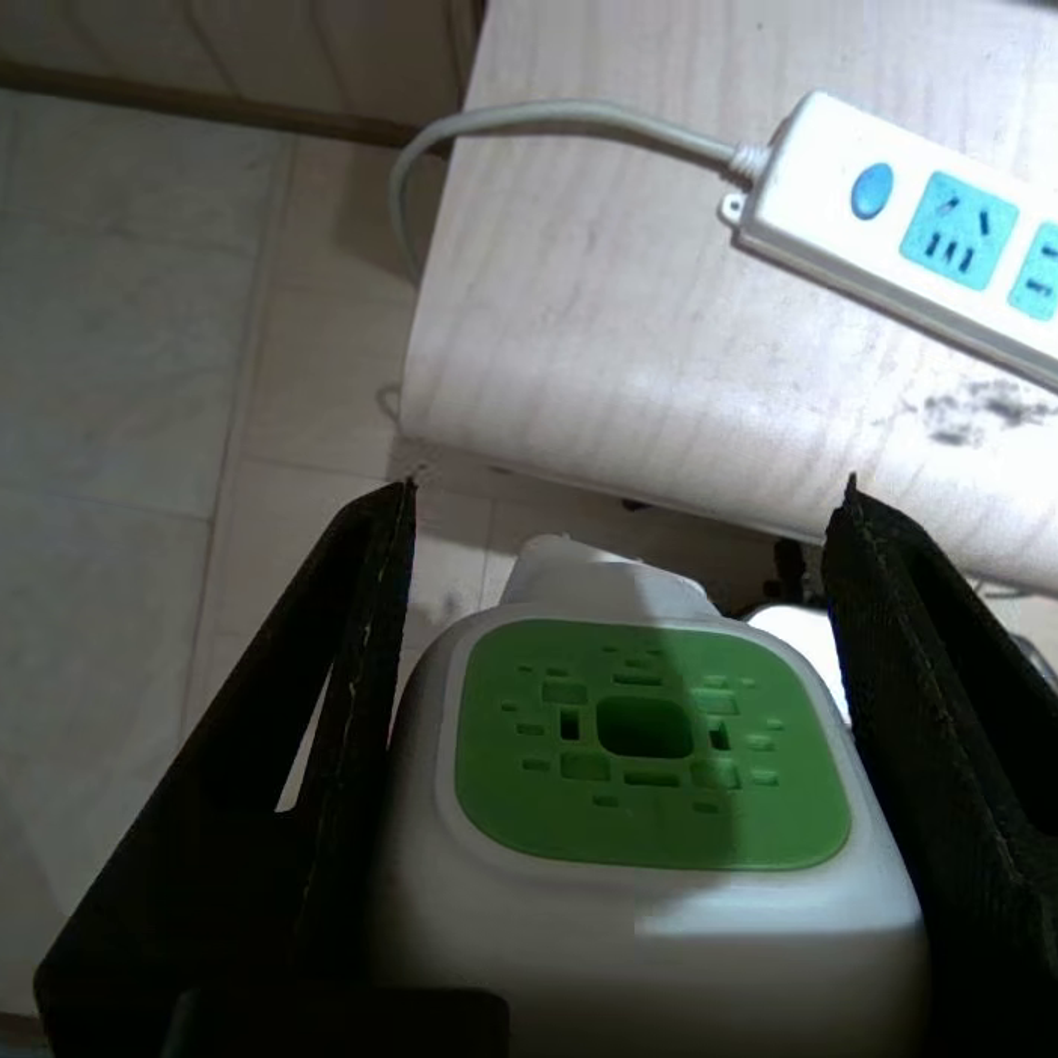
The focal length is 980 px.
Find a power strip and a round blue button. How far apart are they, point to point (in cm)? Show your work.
Power strip: pixel (969, 253), depth ≈ 34.4 cm
Round blue button: pixel (876, 178), depth ≈ 34.2 cm
Offset in the image plane ≈ 4.2 cm
Depth offset = 34.4 - 34.2 = 0.2 cm
Distance = sqrt(offset in the image plane^2 + depth offset^2) = sqrt(4.2^2 + 0.2^2) = 4.2 cm
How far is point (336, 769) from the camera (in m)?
0.08
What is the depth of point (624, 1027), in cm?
6.8
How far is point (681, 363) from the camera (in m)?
0.37
